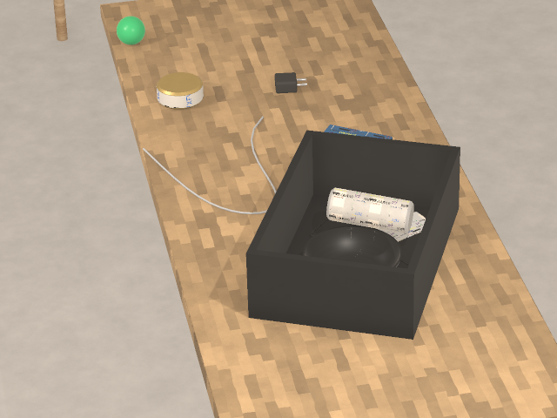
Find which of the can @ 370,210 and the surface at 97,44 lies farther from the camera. surface at 97,44
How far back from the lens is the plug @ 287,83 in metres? 3.75
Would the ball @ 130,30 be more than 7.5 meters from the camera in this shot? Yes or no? no
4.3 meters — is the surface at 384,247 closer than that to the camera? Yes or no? yes
